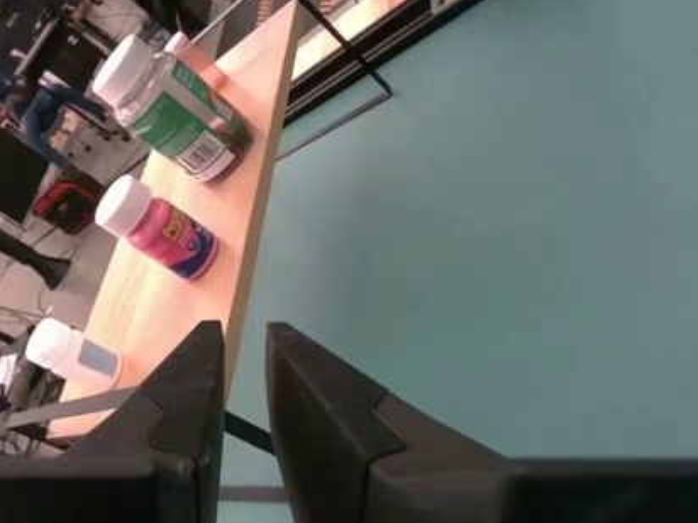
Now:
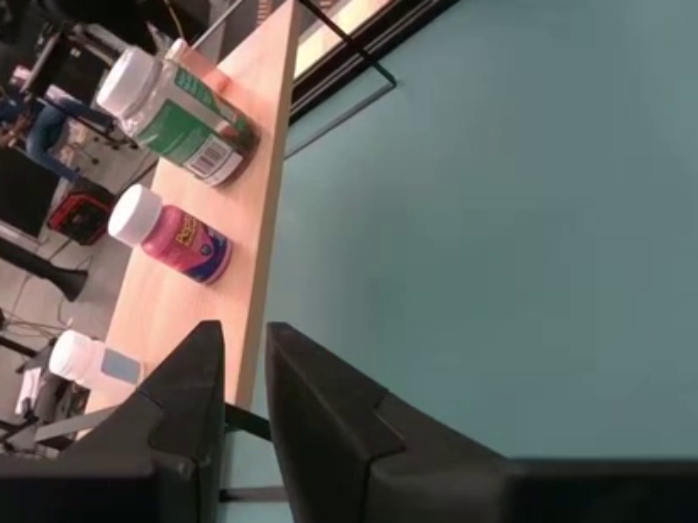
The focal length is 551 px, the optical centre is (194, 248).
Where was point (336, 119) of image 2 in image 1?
[330, 124]
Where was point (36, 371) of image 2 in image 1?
[12, 357]
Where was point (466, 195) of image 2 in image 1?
[453, 209]
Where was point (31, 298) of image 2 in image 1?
[11, 284]
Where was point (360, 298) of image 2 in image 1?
[341, 304]
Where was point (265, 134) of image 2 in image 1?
[258, 134]
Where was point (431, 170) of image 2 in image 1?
[420, 181]
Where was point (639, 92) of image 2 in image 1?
[628, 118]
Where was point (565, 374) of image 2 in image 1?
[538, 392]
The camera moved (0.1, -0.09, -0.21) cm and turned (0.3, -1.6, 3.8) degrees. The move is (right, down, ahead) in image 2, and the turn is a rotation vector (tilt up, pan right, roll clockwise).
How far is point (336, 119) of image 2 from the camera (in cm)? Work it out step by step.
In image 1: (330, 124)
Lens distortion: small
Without the rotation = (330, 124) rotated by (-0.3, 1.6, -3.8) degrees = (338, 117)
Parallax in x = 338 − 336 = 2 px, too small to triangulate
Estimated depth ≈ 62.0 cm
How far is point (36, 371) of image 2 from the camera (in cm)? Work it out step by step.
In image 1: (12, 357)
Lens distortion: small
Without the rotation = (12, 357) rotated by (-0.3, 1.6, -3.8) degrees = (36, 370)
Parallax in y = 370 − 371 = -1 px, too small to triangulate
Estimated depth ≈ 345.6 cm
